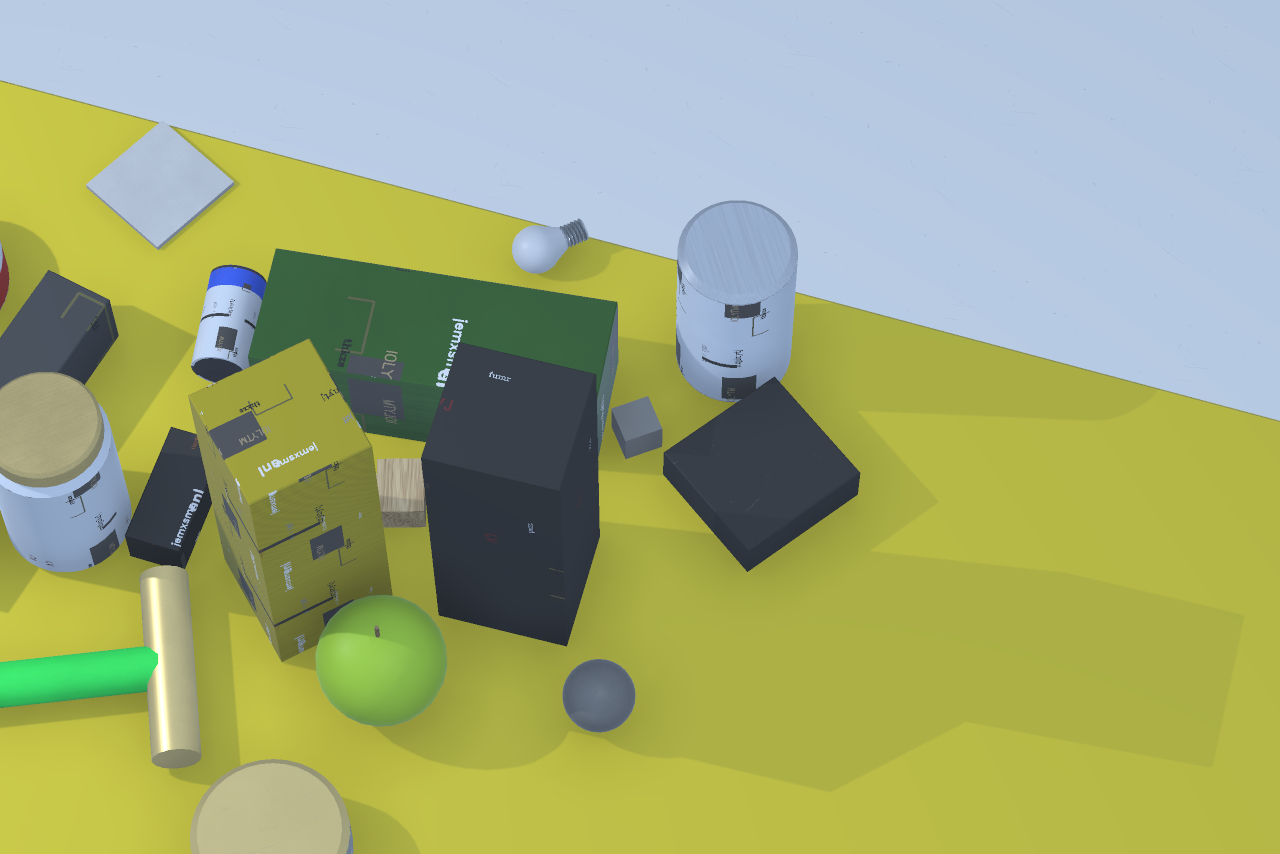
- the box near <171, 504> / the bulb near <545, 245> distance: 0.3 metres
- lens-to-ball distance: 2.1 metres
